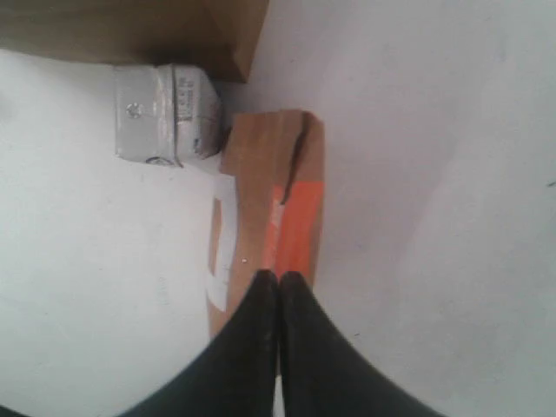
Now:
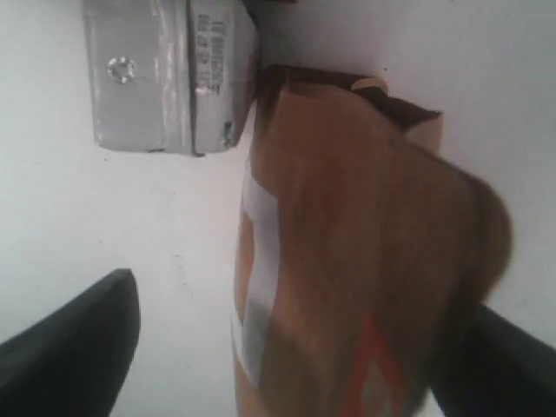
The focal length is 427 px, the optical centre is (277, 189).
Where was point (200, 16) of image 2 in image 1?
[180, 78]
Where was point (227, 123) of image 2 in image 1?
[196, 139]
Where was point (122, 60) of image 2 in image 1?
[135, 105]
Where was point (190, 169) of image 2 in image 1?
[172, 205]
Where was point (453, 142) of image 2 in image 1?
[365, 178]
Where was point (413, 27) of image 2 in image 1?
[328, 99]
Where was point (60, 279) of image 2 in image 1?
[61, 303]
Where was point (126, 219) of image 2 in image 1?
[119, 247]
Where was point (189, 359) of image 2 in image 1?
[168, 374]
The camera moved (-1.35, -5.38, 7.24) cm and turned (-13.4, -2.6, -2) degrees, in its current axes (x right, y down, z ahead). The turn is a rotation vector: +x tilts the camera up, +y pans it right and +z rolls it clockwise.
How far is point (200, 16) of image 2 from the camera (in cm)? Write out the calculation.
In image 1: (180, 78)
Lens distortion: small
With the camera's turn undone = (180, 78) rotated by (13.4, 2.6, 2) degrees = (198, -39)
Disparity in y = -39 - 16 = -55 px
Pixels from centre = -39 - 189 = -228 px
Depth = (focal length * move down - pixels from centre * move ahead) / disparity = (427 * (-5.38) - (-228) * 7.24) / (-55) = (-2297.26 - (-1650.72)) / (-55) = -646.54 / (-55) = 11.8 cm
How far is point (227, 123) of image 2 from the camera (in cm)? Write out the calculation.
In image 1: (196, 139)
Lens distortion: small
With the camera's turn undone = (196, 139) rotated by (13.4, 2.6, 2) degrees = (216, 31)
Disparity in y = 31 - 123 = -92 px
Pixels from centre = 31 - 189 = -158 px
Depth = (focal length * move down - pixels from centre * move ahead) / disparity = (427 * (-5.38) - (-158) * 7.24) / (-92) = (-2297.26 - (-1143.92)) / (-92) = -1153.34 / (-92) = 12.5 cm
